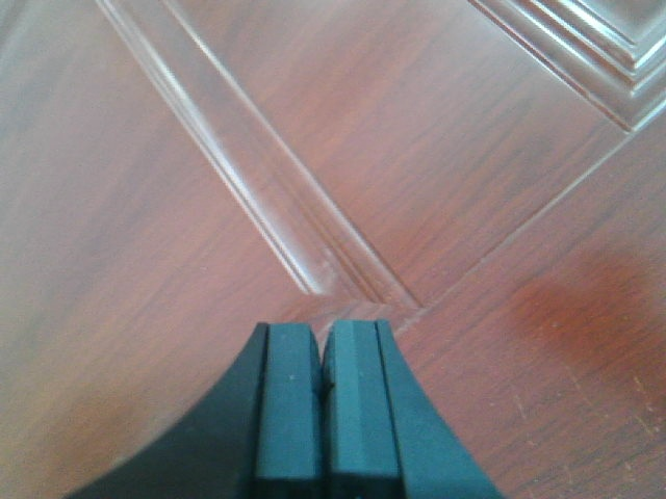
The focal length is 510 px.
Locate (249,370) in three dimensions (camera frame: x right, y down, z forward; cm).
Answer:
(-1.2, 2.5, 9.0)

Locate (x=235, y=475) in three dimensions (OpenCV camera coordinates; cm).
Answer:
(-1.0, 3.0, 6.2)

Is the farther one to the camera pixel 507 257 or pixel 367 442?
pixel 507 257

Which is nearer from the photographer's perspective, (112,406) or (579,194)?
(579,194)

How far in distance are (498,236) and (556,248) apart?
24 millimetres

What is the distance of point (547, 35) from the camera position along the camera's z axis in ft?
0.686

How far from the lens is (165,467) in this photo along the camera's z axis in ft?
0.211

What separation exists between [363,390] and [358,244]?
0.135m

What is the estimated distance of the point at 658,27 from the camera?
0.182 metres

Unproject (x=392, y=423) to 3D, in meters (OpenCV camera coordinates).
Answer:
(0.011, 0.030, 0.079)

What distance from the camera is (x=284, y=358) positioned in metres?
0.095

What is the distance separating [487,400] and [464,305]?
4.1 centimetres

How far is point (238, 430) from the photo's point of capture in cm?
7.2

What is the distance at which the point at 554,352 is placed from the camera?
0.194 metres

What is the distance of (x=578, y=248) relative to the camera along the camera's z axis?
188 mm

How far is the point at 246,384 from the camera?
0.085 meters

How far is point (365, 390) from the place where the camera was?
0.283 ft

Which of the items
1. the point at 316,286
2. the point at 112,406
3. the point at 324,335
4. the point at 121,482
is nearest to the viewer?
the point at 121,482

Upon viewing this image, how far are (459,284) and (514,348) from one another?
33 millimetres

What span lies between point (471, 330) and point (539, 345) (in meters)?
0.026

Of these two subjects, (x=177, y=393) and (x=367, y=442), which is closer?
(x=367, y=442)

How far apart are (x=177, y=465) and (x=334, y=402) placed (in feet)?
0.091

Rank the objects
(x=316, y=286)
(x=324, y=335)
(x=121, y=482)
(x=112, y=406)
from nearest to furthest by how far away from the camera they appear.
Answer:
(x=121, y=482)
(x=324, y=335)
(x=316, y=286)
(x=112, y=406)
